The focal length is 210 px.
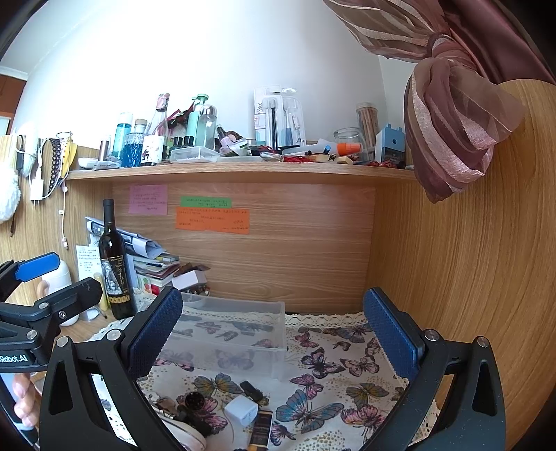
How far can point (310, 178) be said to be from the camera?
38.8cm

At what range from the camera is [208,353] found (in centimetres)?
29.3

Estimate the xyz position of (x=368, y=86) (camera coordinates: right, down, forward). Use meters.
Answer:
(0.276, -0.418, 0.472)

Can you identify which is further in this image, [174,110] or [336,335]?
[174,110]

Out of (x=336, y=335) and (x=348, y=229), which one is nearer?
(x=336, y=335)

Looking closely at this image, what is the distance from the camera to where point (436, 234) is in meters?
0.246

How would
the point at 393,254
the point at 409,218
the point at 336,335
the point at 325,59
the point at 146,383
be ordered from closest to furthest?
the point at 146,383, the point at 409,218, the point at 393,254, the point at 336,335, the point at 325,59

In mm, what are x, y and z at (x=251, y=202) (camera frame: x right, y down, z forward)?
(-54, -69, 532)

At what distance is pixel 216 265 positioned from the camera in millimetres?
563

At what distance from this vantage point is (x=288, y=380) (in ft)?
0.967

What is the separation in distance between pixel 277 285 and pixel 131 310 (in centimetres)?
39.1

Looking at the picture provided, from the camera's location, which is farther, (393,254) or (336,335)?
(336,335)

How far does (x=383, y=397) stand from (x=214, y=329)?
0.373 meters

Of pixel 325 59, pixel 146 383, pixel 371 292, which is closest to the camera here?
pixel 371 292

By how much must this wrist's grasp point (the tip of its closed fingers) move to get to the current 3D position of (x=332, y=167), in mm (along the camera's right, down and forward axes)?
(85, -128, 165)

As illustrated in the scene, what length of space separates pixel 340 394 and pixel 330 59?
0.792m

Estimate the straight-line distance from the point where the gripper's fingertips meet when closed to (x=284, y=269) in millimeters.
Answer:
427

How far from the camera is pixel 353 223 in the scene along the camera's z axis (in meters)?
0.517

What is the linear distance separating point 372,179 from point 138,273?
1.839ft

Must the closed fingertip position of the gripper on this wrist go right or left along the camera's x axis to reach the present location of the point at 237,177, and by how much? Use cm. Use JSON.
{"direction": "left", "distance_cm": 6.8}

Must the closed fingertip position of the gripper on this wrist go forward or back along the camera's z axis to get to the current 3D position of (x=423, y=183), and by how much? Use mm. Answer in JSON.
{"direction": "forward", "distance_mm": 57}

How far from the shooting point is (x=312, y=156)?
0.304m

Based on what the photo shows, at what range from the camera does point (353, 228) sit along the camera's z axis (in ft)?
1.702

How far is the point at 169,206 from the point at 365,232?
0.534 meters

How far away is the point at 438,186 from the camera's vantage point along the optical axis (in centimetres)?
16.2

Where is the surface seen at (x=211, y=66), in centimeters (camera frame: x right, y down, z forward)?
(-18.7, -49.9, 49.3)

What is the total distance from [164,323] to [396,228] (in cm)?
42.5
